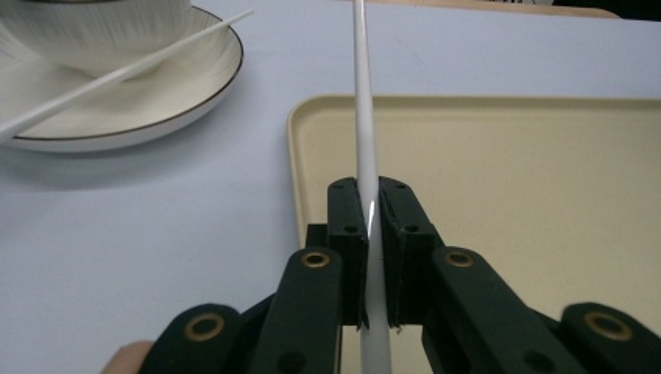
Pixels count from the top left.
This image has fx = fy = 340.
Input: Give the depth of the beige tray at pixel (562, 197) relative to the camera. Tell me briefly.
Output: 226 millimetres or so.
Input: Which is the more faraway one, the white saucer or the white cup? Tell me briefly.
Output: The white saucer is more distant.
